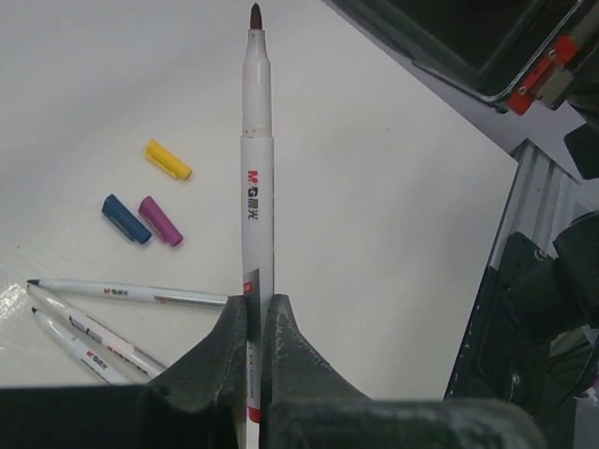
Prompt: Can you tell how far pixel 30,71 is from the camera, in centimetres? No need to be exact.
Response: Around 35 centimetres.

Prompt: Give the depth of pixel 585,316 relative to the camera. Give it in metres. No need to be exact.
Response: About 0.37 metres.

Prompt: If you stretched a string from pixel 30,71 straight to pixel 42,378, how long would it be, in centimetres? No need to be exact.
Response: Somewhere around 24 centimetres.

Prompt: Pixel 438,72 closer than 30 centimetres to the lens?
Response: yes

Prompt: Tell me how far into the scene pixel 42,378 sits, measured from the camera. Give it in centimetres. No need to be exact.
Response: Approximately 25 centimetres.

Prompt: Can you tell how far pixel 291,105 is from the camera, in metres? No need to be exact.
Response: Roughly 0.46 metres from the viewpoint.

